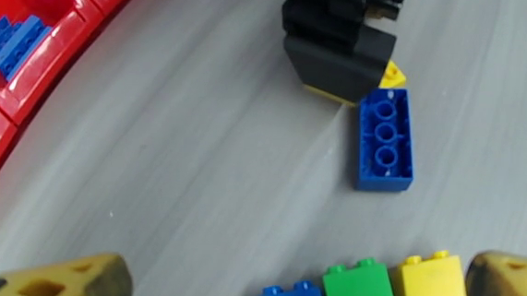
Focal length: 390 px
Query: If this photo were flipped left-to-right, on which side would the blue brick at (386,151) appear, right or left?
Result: Left
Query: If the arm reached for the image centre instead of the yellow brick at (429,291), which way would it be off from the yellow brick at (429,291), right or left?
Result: Left
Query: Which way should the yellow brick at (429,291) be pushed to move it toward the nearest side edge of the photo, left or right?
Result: Right
